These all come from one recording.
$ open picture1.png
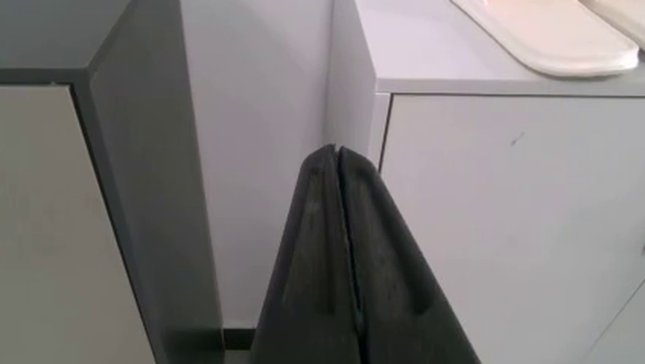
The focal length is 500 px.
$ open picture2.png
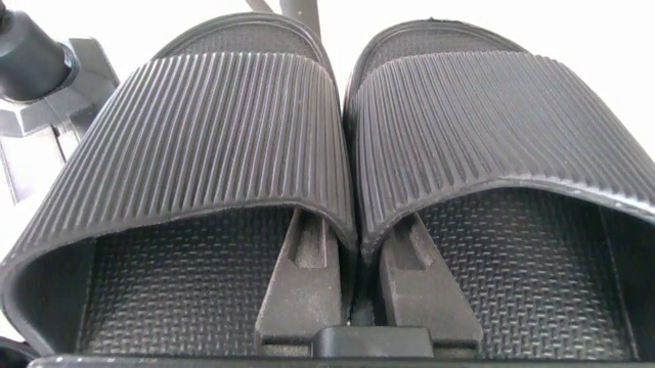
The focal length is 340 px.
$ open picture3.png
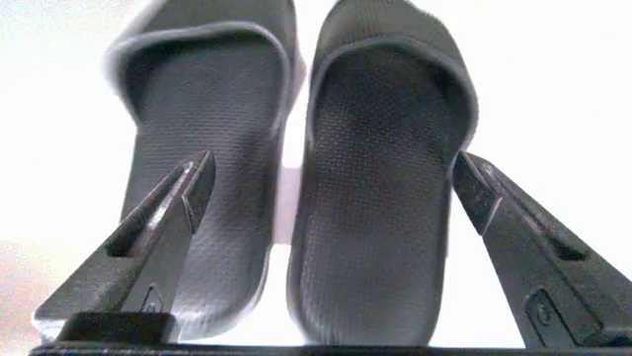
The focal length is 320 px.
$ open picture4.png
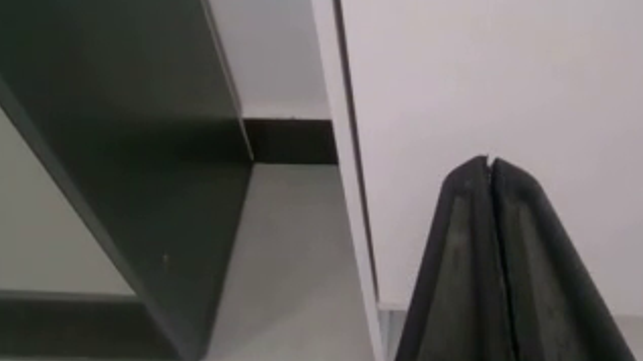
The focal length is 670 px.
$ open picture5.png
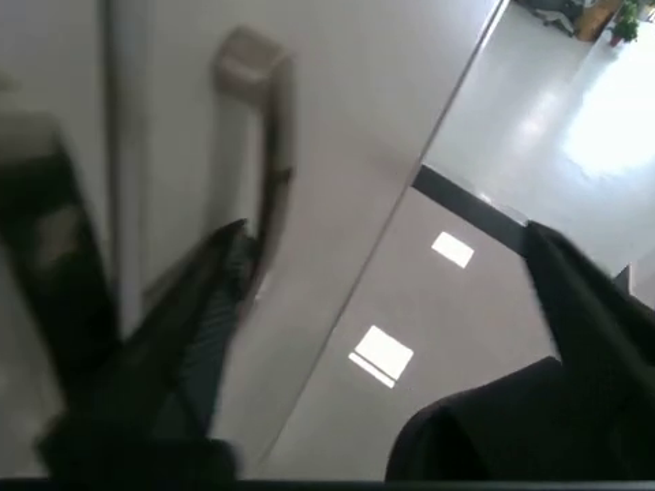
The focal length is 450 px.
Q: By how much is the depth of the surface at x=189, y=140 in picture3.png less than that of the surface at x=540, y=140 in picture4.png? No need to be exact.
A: 211 mm
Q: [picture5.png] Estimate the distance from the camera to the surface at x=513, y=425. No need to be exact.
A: About 275 mm
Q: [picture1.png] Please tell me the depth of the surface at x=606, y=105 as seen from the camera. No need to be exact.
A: About 369 mm
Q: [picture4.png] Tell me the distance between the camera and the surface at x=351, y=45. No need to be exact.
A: About 336 mm
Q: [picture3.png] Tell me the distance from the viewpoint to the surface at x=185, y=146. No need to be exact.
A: About 153 mm
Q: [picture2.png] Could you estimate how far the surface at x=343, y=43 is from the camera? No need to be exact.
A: About 458 mm
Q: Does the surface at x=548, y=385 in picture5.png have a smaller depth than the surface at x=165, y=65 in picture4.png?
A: Yep
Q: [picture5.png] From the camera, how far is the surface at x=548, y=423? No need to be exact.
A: About 265 mm
